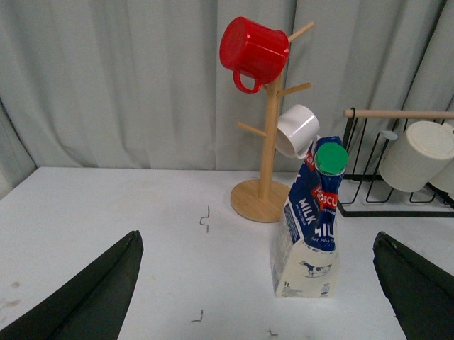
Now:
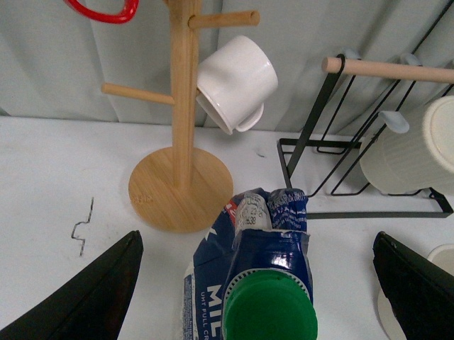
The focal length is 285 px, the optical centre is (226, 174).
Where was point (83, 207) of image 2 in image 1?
[203, 210]
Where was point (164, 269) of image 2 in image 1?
[260, 240]
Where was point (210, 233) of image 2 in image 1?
[297, 177]
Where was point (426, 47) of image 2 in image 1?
[408, 105]
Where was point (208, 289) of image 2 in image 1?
[299, 202]
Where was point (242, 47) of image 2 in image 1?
[299, 108]
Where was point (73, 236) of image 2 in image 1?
[201, 223]
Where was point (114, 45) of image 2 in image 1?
[226, 117]
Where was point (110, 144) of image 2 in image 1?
[213, 180]
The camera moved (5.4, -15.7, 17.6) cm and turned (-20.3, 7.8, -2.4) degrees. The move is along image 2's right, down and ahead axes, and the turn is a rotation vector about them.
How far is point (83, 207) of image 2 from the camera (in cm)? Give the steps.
In image 1: (203, 210)
Lens distortion: small
Corrected for the turn = (203, 210) rotated by (20.3, -7.8, 2.4) degrees = (163, 105)
Shift in y = 105 − 207 = -102 px
Pixels from centre = 105 − 174 = -69 px
Depth = (focal length × move down − pixels from centre × move ahead) ÷ shift = (285 × (-15.7) − (-69) × 17.6) ÷ (-102) = (-4474.5 − (-1214.4)) ÷ (-102) = -3260.1 ÷ (-102) = 32.0 cm
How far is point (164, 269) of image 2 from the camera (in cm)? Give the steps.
In image 1: (260, 240)
Lens distortion: small
Corrected for the turn = (260, 240) rotated by (20.3, -7.8, 2.4) degrees = (220, 138)
Shift in y = 138 − 269 = -131 px
Pixels from centre = 138 − 174 = -36 px
Depth = (focal length × move down − pixels from centre × move ahead) ÷ shift = (285 × (-15.7) − (-36) × 17.6) ÷ (-131) = (-4474.5 − (-633.6)) ÷ (-131) = -3840.9 ÷ (-131) = 29.3 cm
